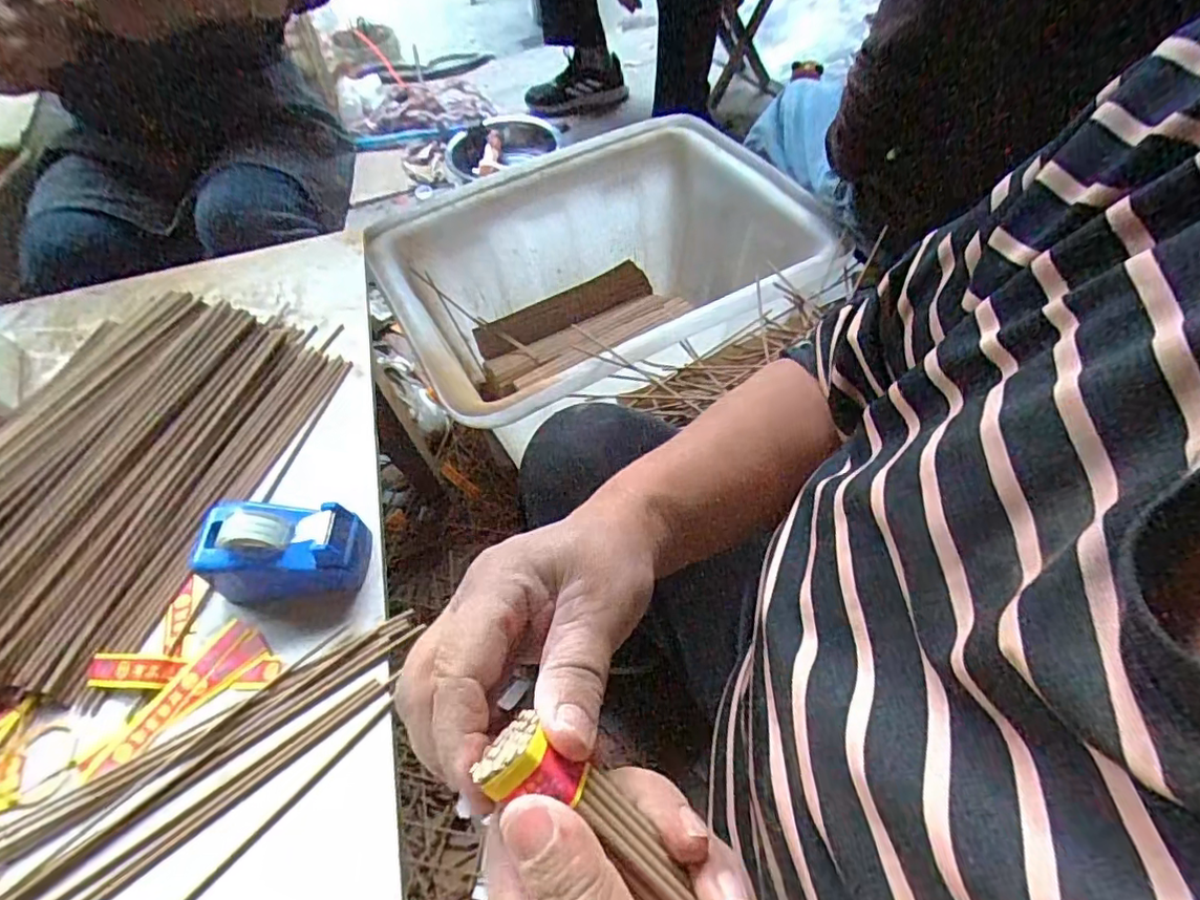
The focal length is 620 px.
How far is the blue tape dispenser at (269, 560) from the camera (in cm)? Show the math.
Edge pixels: (190, 553), (371, 555)
Physical span ≈ 12.6 cm
Apparent span = √((371 - 190)² + (555 - 553)²) = 181 px
Distance from the camera = focal length · physical span / apparent span = 620 · 12.6 / 181 = 43.2 cm
